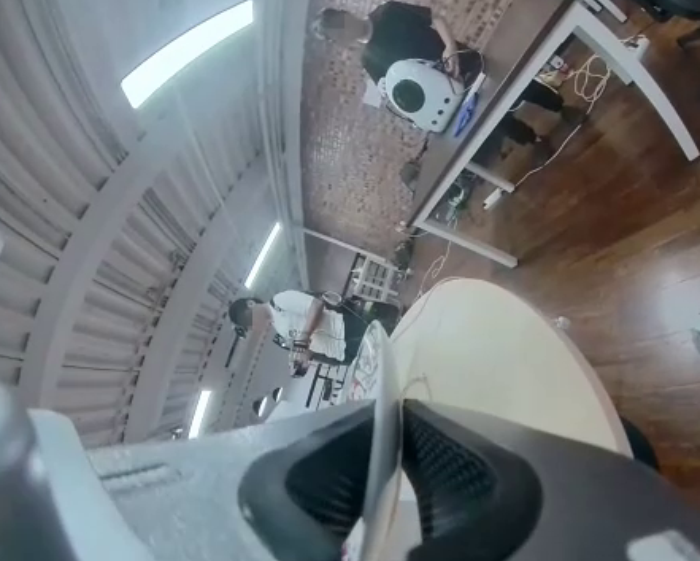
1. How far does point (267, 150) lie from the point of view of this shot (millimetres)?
Around 2981 millimetres.
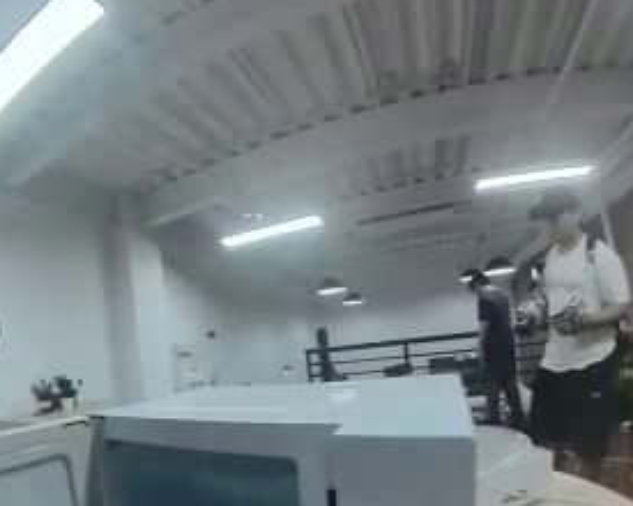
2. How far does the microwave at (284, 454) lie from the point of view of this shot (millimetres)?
Around 253 millimetres.
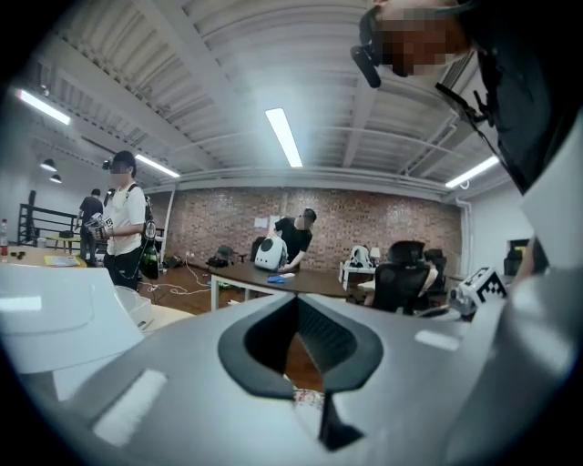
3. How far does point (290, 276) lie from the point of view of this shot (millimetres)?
Around 1309 millimetres.
